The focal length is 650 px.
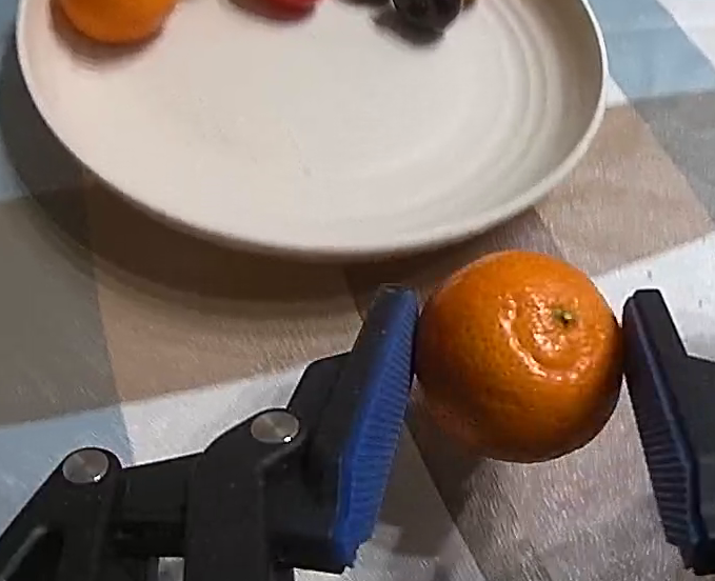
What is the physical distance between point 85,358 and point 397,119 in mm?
139

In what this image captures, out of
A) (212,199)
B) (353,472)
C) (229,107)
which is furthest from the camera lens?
(229,107)

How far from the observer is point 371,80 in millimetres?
242

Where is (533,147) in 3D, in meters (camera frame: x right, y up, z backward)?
(0.064, 0.052, -0.226)

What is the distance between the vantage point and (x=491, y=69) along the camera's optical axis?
0.252m

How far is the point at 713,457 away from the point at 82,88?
221 millimetres

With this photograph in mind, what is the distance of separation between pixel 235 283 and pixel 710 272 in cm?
17.6

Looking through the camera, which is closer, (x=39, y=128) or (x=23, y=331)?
(x=23, y=331)

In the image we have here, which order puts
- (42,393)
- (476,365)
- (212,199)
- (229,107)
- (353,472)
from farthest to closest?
(229,107), (212,199), (42,393), (476,365), (353,472)

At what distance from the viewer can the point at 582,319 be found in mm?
111

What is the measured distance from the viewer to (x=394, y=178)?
0.222 meters

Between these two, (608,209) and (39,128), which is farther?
(608,209)

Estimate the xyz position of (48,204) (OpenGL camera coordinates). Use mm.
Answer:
(-105, 22, -200)

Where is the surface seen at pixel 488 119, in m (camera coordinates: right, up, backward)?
(0.049, 0.065, -0.238)

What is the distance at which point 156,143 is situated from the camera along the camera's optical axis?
212 millimetres

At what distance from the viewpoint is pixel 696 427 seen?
0.076 meters

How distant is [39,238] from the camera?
0.637 ft

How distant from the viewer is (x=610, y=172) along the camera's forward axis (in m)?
0.244

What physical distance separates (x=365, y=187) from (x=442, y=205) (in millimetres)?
27

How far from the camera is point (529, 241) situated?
0.729 feet

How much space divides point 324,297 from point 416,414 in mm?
45

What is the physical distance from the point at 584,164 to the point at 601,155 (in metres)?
0.011

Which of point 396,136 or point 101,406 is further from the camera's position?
point 396,136
